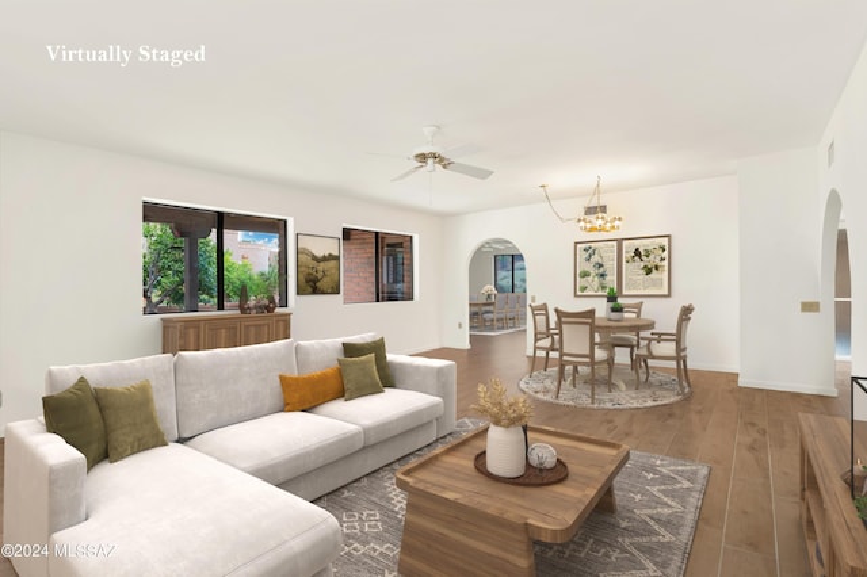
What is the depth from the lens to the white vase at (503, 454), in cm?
205.9
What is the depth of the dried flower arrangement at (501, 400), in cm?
207.4
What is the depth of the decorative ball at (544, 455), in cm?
212.7
